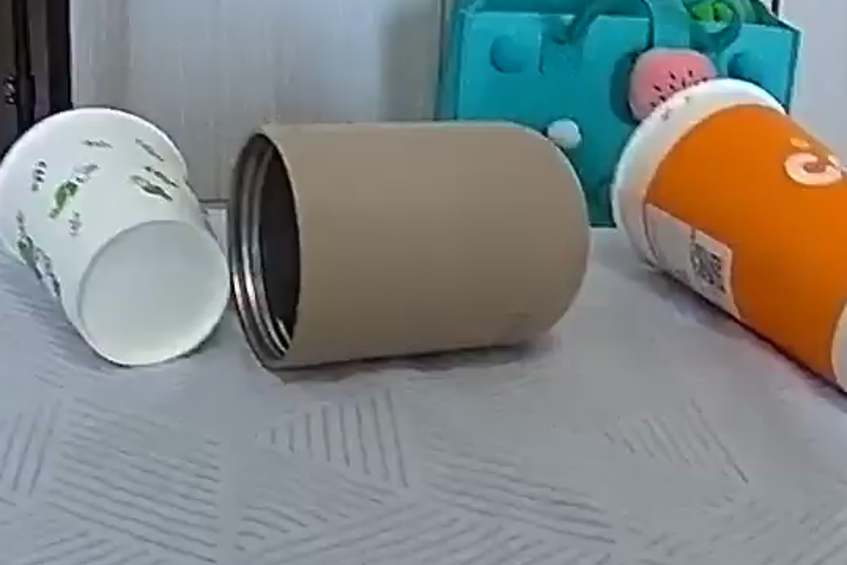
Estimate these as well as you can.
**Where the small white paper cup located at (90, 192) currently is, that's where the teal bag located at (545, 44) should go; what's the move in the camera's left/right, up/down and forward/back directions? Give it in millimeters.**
Left: 248 mm, down: 182 mm, back: 515 mm.

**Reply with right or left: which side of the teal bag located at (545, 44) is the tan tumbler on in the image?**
Left.

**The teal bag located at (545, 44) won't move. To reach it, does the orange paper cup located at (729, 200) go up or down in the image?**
Up.

